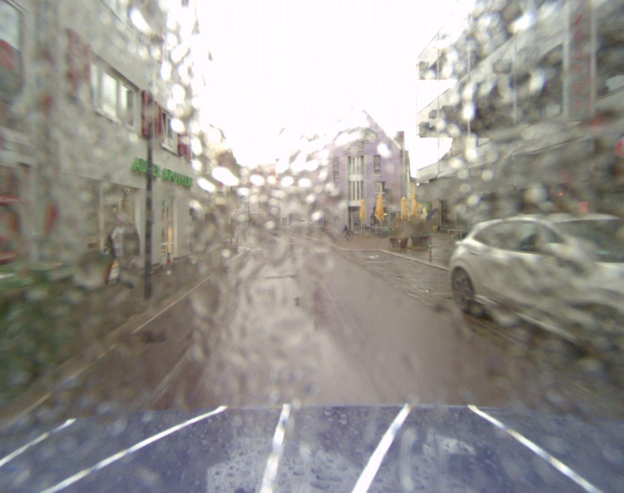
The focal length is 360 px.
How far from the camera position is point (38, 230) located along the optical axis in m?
6.06

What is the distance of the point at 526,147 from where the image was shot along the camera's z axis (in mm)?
11619

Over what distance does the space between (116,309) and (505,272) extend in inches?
254

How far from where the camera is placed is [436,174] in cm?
1829

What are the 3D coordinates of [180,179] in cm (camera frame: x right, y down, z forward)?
(-468, -238, 1224)

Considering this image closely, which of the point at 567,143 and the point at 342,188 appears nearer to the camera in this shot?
the point at 567,143

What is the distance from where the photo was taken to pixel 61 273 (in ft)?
21.1

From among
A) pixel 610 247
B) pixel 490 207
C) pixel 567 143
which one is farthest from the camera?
pixel 490 207

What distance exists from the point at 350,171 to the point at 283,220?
2276cm

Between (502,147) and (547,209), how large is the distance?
3.49 meters

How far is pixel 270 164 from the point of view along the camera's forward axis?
7389cm

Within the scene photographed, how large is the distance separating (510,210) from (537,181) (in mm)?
7837

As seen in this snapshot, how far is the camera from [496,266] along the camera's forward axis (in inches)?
197

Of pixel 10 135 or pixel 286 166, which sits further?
pixel 286 166

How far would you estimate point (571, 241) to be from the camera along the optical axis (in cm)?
413

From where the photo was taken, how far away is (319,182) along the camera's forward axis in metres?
40.4

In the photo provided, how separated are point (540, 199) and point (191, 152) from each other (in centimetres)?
1398

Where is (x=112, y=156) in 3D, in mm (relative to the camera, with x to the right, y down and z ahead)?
(-4722, -2109, 8039)

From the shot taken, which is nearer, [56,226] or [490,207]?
[56,226]

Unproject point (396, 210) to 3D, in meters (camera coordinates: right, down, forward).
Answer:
(9.66, -4.33, 42.68)

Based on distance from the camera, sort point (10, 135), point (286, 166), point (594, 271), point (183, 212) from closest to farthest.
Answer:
1. point (594, 271)
2. point (10, 135)
3. point (183, 212)
4. point (286, 166)

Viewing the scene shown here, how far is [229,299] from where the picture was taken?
7745 mm

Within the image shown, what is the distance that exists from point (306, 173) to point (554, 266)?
2261 inches
